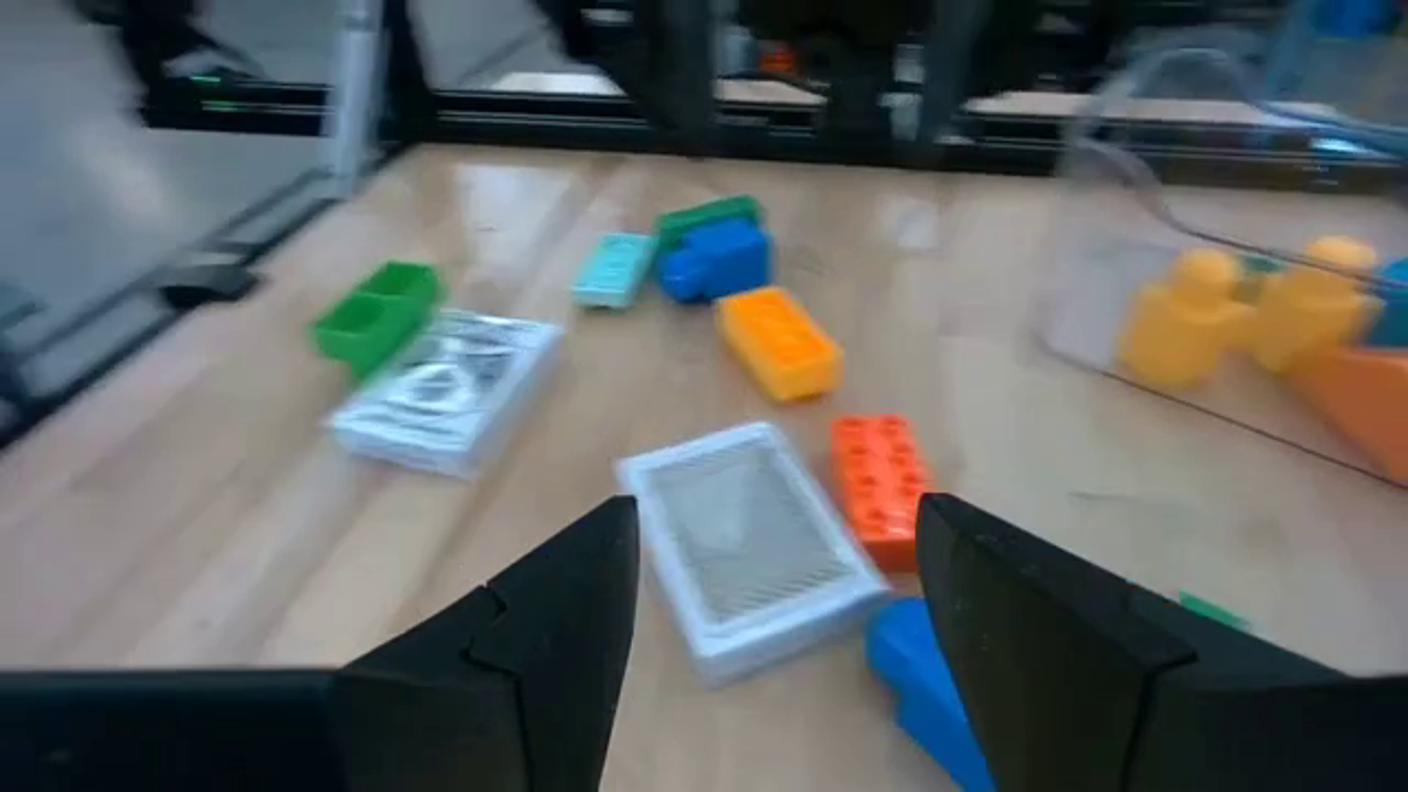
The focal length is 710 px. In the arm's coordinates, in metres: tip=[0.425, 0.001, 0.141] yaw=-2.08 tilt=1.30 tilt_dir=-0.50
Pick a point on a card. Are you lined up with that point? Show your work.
Card: at (749, 540)
Where the gripper would land if it went straight down: below the picture
Offset right in the picture ≈ 0.001 m
Offset up in the picture ≈ 0.097 m
Picture right, in the arm's axes = (cos(yaw), sin(yaw)) = (cos(-2.08), sin(-2.08)) = (-0.487, -0.873)
Picture up, in the arm's axes = (-sin(yaw), cos(yaw)) = (0.873, -0.487)
Move = offset right × picture right + offset up × picture up = 0.001 × (-0.487, -0.873) + 0.097 × (0.873, -0.487) = (0.084, -0.048) m
New position = tip + move = (0.425, 0.001) + (0.084, -0.048) = (0.509, -0.047) m
Length of the move = √(0.084² + (-0.048)²) = 0.097 m
Lined up (within 0.02 m)? 0.097 ≥ 0.02, so no
